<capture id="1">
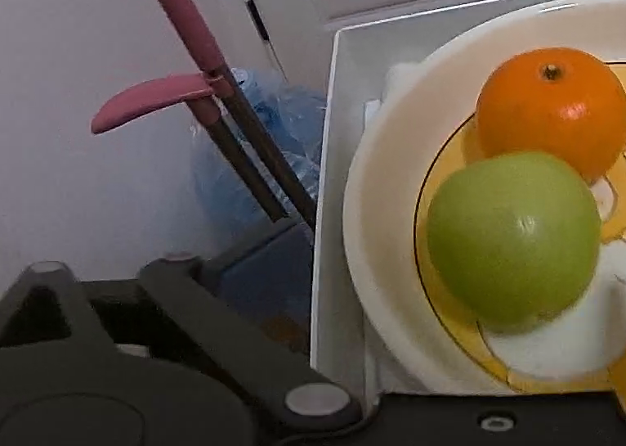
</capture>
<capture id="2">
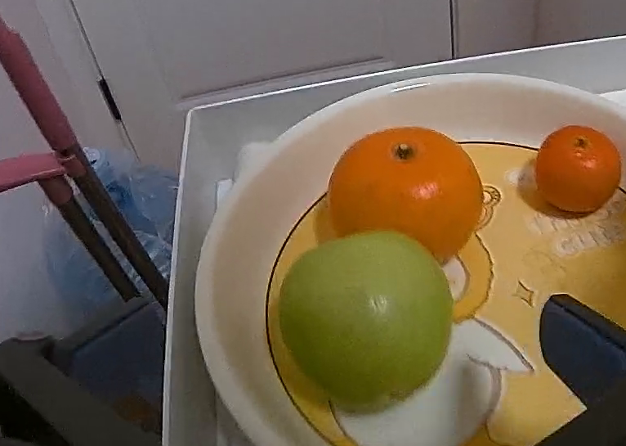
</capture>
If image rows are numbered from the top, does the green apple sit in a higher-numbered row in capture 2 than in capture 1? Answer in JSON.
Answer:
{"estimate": "yes"}
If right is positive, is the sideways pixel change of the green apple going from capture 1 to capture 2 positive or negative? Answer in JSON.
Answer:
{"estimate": "negative"}
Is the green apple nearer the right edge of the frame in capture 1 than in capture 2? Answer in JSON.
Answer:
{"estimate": "yes"}
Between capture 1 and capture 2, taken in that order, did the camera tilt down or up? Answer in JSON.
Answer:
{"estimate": "up"}
